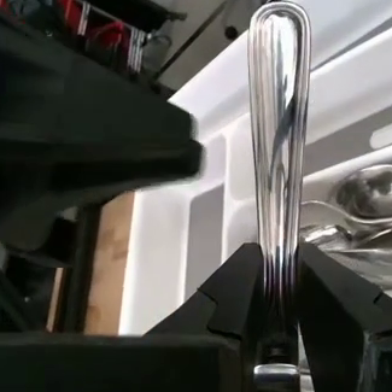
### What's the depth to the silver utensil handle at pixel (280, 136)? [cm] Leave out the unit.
9.7

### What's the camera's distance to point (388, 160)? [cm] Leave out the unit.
16.3

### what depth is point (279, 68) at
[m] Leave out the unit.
0.098

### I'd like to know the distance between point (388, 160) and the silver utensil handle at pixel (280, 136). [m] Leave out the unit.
0.091

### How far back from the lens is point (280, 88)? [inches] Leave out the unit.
3.9

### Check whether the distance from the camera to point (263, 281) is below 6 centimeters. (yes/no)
No.

